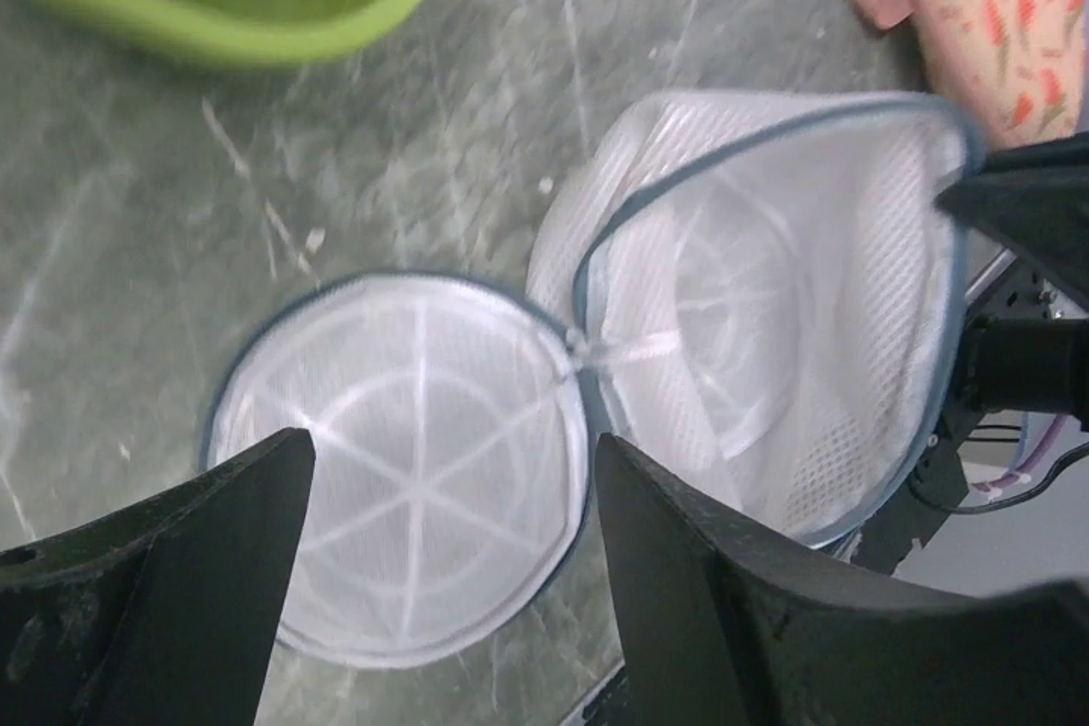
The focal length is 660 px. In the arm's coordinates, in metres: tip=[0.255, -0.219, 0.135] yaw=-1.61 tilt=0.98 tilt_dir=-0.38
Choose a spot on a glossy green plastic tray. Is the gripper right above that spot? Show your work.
Glossy green plastic tray: at (229, 34)
Spot straight below the gripper: (340, 415)
Offset right in the picture ≈ -0.047 m
Offset up in the picture ≈ 0.103 m
Picture right, in the arm's axes = (cos(yaw), sin(yaw)) = (cos(-1.61), sin(-1.61)) = (-0.039, -0.999)
Picture up, in the arm's axes = (-sin(yaw), cos(yaw)) = (0.999, -0.039)
Move = offset right · picture right + offset up · picture up = -0.047 · (-0.039, -0.999) + 0.103 · (0.999, -0.039) = (0.105, 0.043) m
Target = tip + move = (0.255, -0.219) + (0.105, 0.043) = (0.360, -0.176) m
Distance to move = √(0.105² + 0.043²) = 0.113 m
Lined up (within 0.02 m)? 0.113 ≥ 0.02, so no
